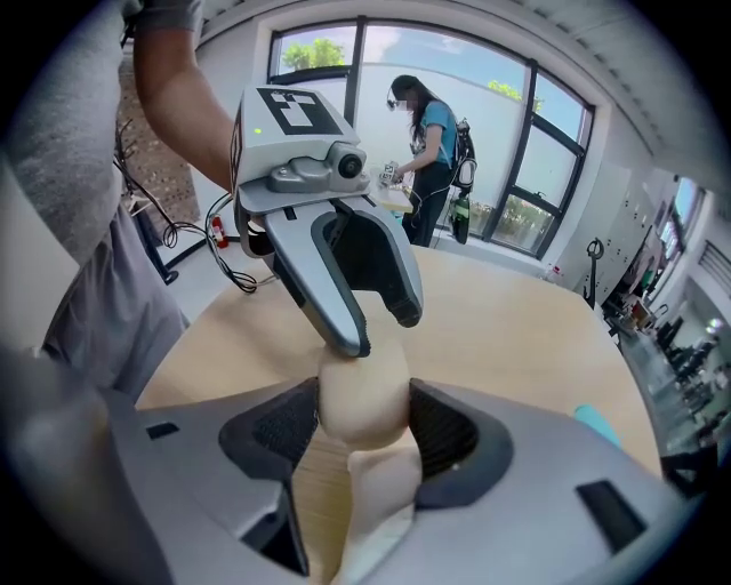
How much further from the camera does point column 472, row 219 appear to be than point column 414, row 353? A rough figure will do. 5 feet
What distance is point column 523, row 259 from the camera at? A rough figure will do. 5 feet
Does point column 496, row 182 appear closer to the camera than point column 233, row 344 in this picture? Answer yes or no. no
